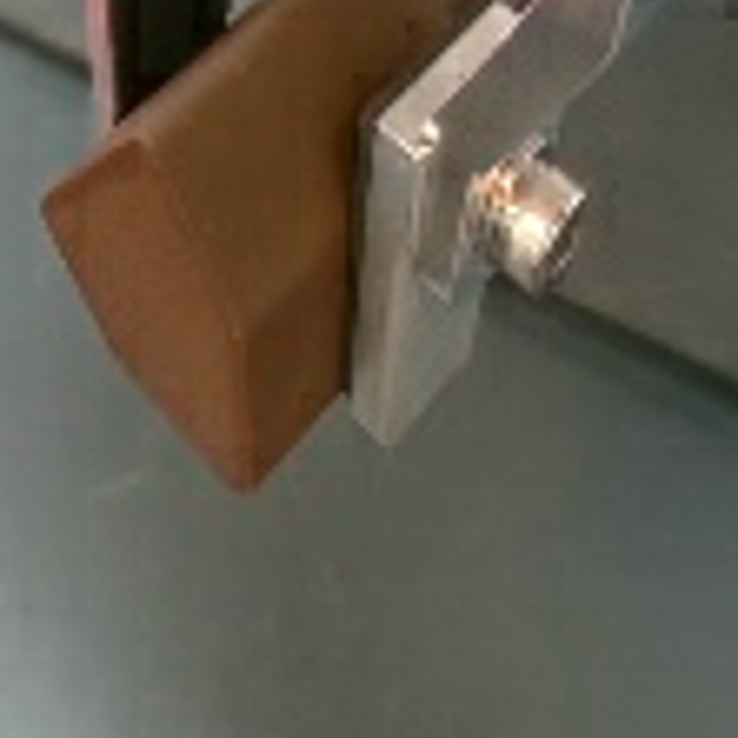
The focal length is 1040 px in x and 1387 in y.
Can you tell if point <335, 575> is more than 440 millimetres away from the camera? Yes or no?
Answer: no
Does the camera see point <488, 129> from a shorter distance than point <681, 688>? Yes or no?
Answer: yes
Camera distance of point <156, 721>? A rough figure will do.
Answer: 225 millimetres
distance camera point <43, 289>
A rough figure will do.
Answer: 277 millimetres
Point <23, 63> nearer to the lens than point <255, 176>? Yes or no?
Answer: no
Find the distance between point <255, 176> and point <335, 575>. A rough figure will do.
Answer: 146 millimetres
